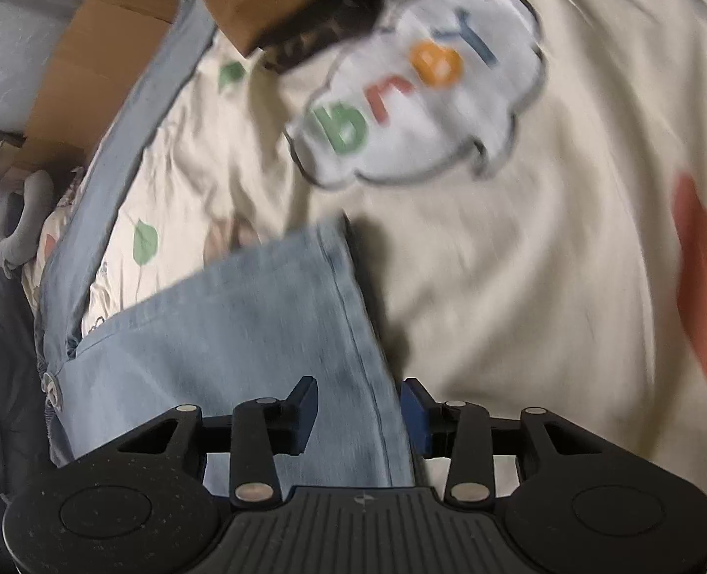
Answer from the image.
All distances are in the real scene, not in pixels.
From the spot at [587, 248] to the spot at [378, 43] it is 7.2 inches.
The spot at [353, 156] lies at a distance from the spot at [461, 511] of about 7.7 inches.
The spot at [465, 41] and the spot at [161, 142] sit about 14.7 inches from each other.
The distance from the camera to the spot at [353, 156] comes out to 8.2 inches.
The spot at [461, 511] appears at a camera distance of 2.0 inches.
